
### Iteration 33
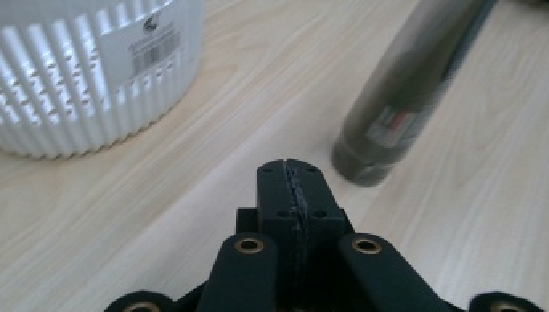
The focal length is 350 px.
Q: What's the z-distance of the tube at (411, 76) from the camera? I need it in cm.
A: 15 centimetres
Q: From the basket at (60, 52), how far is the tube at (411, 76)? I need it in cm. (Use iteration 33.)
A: 14 centimetres

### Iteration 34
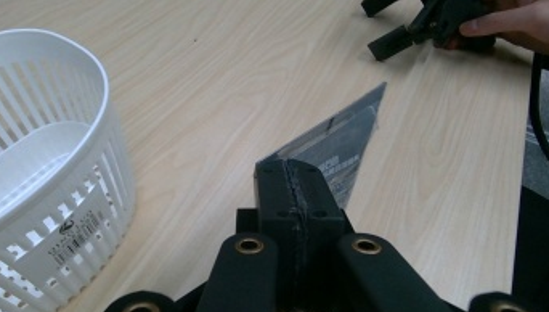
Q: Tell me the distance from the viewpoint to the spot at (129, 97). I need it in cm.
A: 32 centimetres
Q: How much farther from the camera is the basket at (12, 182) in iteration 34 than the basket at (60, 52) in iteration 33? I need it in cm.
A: 10 centimetres
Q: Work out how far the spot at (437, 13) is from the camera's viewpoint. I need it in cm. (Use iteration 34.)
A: 35 centimetres
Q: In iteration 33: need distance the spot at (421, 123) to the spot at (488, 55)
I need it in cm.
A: 20 centimetres
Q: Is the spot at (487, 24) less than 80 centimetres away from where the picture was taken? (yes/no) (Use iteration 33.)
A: yes
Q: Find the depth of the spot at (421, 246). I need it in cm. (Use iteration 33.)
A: 19 centimetres
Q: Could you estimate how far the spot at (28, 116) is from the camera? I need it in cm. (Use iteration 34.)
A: 23 centimetres
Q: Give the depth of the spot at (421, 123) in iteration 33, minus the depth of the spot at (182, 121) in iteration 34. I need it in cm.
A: -13 centimetres
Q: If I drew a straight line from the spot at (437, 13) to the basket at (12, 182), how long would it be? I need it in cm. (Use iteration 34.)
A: 39 centimetres
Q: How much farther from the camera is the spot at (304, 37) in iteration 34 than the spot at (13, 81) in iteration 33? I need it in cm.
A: 28 centimetres
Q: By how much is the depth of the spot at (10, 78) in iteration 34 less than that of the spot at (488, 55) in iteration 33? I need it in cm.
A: 11 centimetres
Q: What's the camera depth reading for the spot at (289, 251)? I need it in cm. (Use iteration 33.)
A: 8 centimetres
